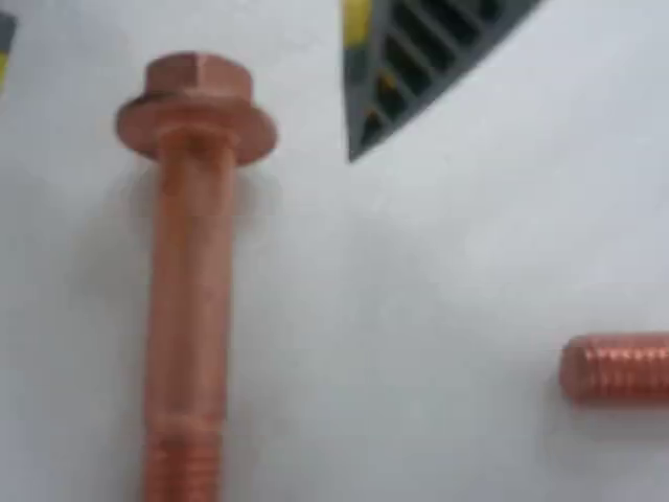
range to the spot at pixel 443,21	70 mm.
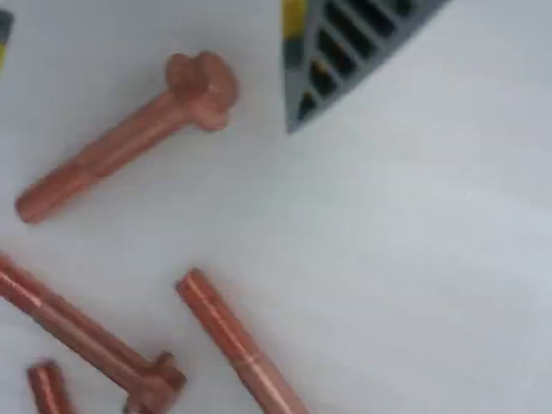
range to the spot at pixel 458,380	138 mm.
